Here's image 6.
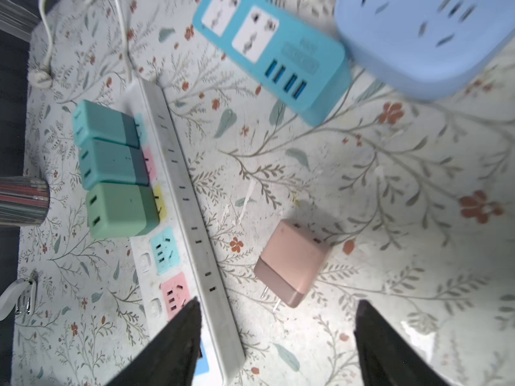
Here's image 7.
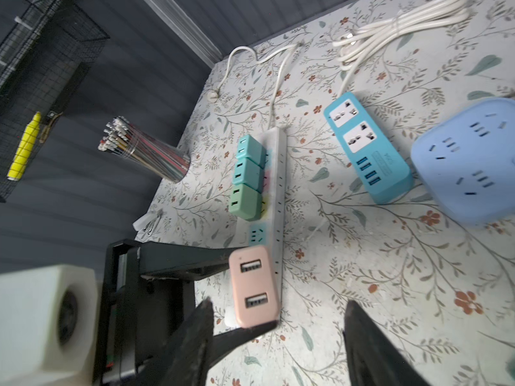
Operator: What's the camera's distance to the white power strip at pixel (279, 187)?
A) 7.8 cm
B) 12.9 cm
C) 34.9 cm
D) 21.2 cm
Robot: C
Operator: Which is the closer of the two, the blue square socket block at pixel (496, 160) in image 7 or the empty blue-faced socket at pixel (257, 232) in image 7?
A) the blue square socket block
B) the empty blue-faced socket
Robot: A
